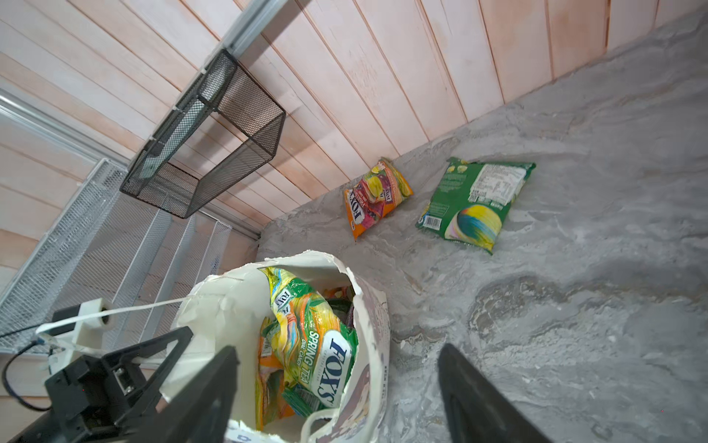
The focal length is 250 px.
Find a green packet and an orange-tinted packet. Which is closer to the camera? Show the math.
Green packet: pixel (478, 189), depth ≈ 38.8 cm
Orange-tinted packet: pixel (382, 189), depth ≈ 52.1 cm
Compare the depths: 38.8 < 52.1
Closer to the camera: green packet
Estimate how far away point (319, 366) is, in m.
0.26
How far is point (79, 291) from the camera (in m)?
0.52
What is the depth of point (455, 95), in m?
0.46
